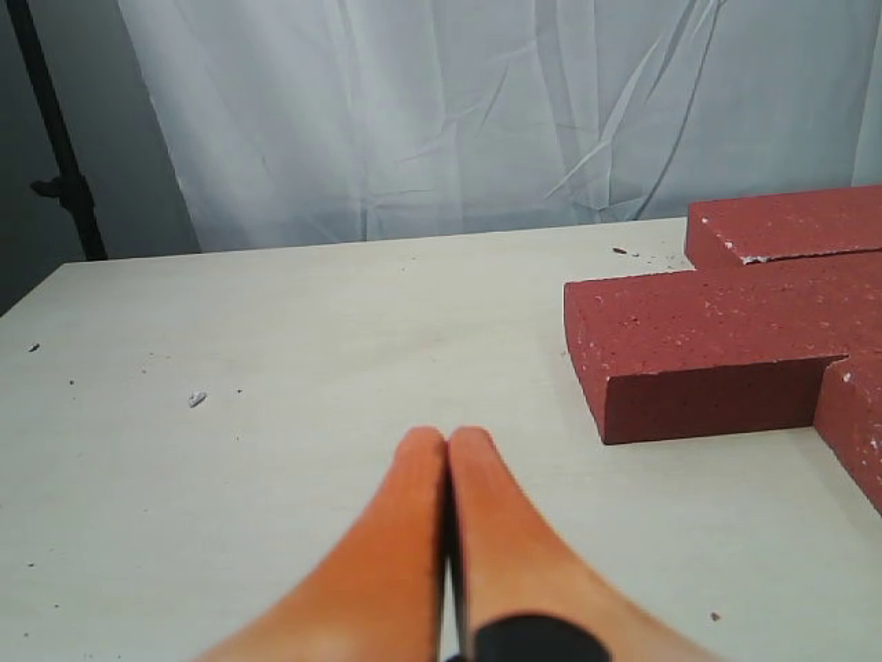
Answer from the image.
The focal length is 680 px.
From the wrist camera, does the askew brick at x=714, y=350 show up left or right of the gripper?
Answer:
Right
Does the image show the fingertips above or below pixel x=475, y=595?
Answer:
Above
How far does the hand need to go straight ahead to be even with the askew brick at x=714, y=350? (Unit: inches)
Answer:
10.0 inches
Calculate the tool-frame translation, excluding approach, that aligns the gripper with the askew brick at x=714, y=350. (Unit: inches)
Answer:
6.1 inches right, 3.6 inches down
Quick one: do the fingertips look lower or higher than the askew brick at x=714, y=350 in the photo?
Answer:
Lower
